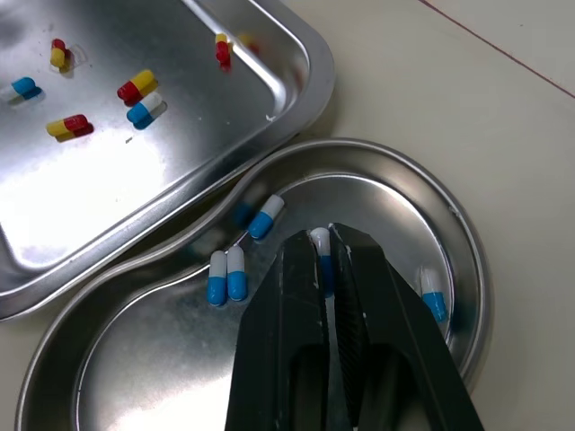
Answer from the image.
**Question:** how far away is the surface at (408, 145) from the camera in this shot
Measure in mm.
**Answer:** About 167 millimeters

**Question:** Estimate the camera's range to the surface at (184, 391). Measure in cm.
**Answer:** About 13.4 centimeters

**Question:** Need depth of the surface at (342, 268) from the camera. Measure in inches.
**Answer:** About 3.2 inches

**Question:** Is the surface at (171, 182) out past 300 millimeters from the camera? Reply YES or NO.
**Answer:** NO

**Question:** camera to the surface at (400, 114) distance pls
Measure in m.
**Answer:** About 0.176 meters

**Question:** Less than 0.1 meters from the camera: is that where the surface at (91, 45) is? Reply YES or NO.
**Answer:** NO

